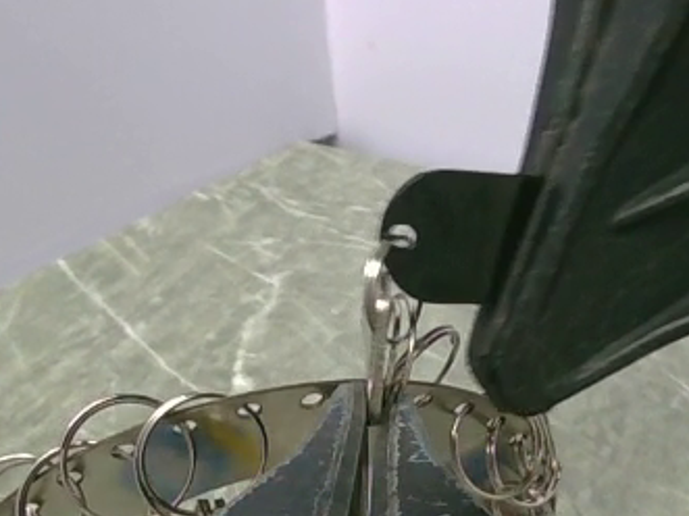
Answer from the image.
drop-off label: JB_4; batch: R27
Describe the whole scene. A gripper at the bottom of the view is next to a curved metal strip with holes and several metal rings hanging from it. A large black object with a rounded tab fills the right side, and a metal hook or ring passes near the hole in the tab. Behind them are a greenish-grey marbled surface and plain pale walls.
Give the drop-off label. JB_4
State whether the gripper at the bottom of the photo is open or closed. It looks closed.
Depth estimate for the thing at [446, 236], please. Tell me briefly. Looks like 136 mm.
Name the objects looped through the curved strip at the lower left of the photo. Metal rings
